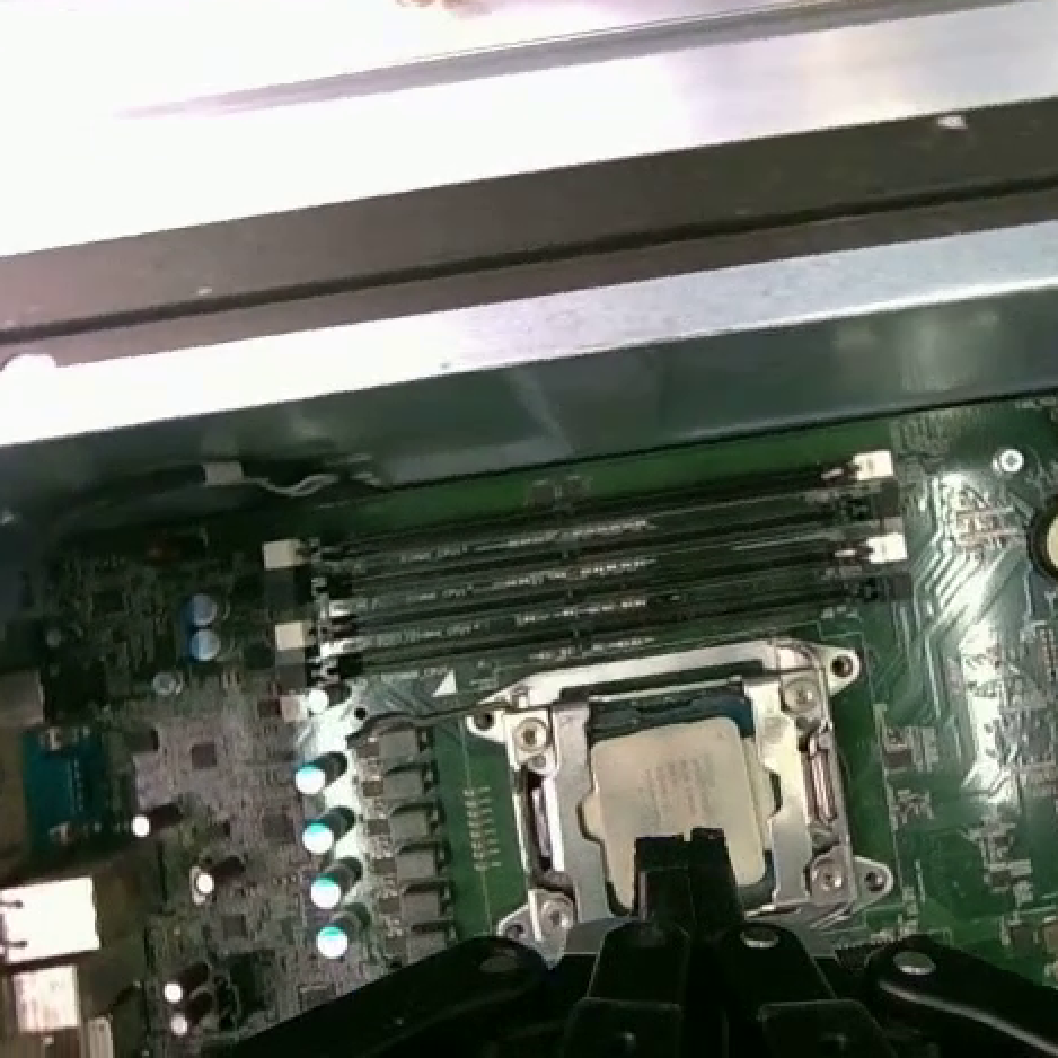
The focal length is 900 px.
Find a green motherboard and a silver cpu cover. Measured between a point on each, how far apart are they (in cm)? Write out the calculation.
Green motherboard: at (1025, 691), depth ≈ 23.3 cm
Silver cpu cover: at (743, 763), depth ≈ 22.4 cm
Gap across the image ≈ 7.7 cm
Depth gap = 23.3 - 22.4 = 0.9 cm
Straight-line distance = sqrt(gap across the image^2 + depth gap^2) = sqrt(7.7^2 + 0.9^2) = 7.8 cm
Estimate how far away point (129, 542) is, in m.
0.237
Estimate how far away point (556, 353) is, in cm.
8.7
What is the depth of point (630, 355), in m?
0.091
